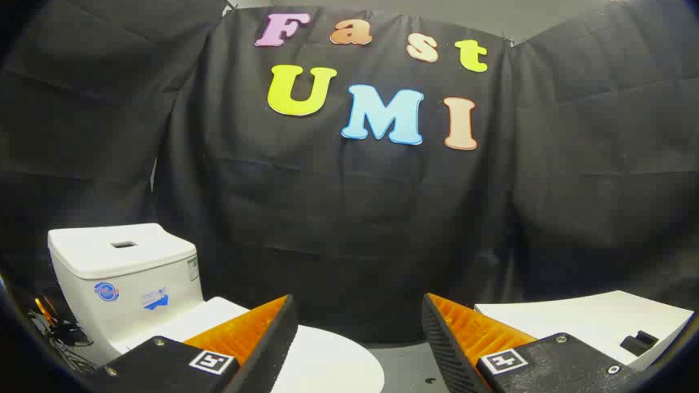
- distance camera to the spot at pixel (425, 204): 45 in.
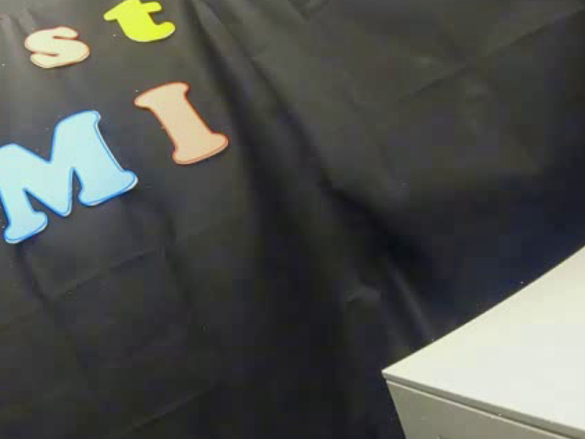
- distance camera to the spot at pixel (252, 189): 49 in.
